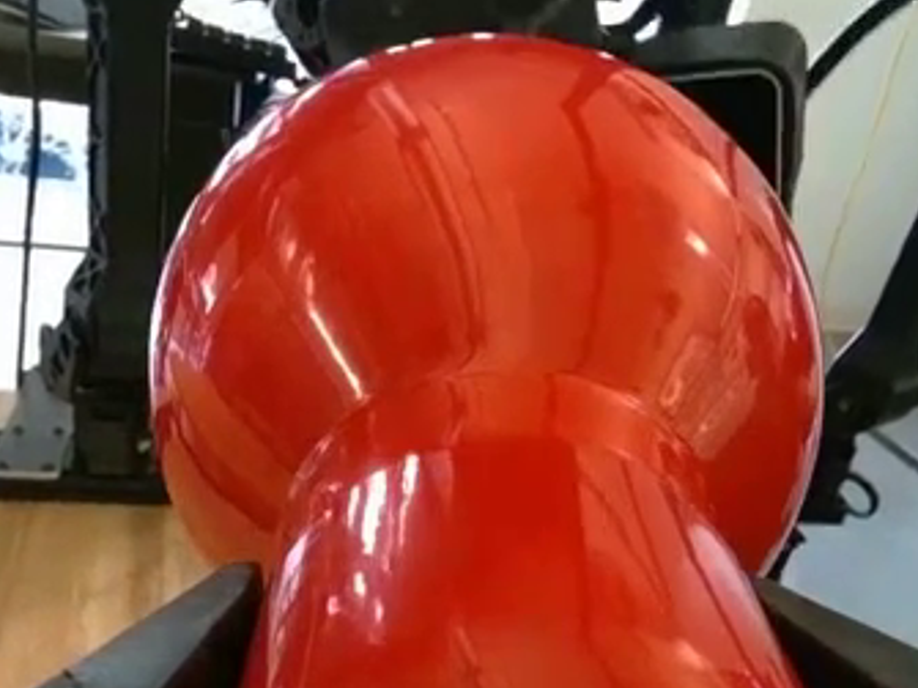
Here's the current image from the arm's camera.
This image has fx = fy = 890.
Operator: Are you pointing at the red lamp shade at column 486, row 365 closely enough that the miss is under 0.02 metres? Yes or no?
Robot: no
